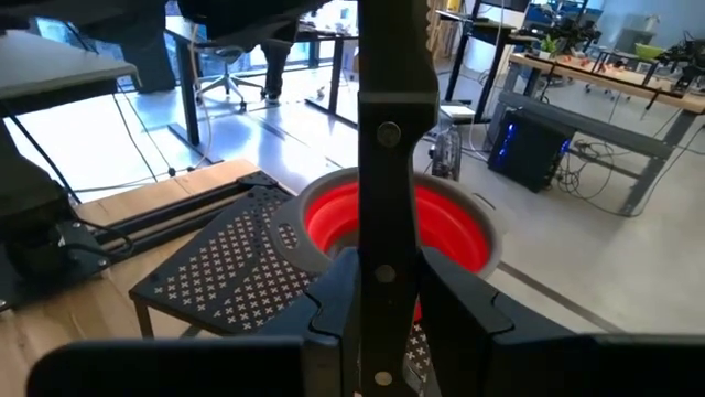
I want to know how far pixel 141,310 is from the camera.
35.0 centimetres.
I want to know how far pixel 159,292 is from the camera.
33.4 centimetres.
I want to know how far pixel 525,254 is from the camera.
206.6 centimetres.
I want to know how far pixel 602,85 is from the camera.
237.6 centimetres.
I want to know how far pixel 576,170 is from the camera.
278.3 centimetres.
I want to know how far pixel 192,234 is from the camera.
60.6 centimetres.
